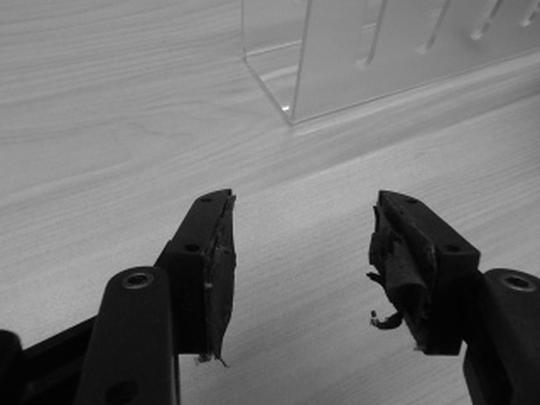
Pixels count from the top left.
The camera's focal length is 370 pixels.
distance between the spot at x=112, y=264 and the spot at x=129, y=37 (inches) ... 6
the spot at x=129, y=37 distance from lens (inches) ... 9
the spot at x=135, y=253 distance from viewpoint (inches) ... 6
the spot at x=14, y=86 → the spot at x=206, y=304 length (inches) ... 8
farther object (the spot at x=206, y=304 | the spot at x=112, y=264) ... spot at x=112, y=264
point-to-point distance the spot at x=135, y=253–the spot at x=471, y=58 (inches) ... 9
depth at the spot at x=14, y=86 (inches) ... 8
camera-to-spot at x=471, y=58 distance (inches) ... 9
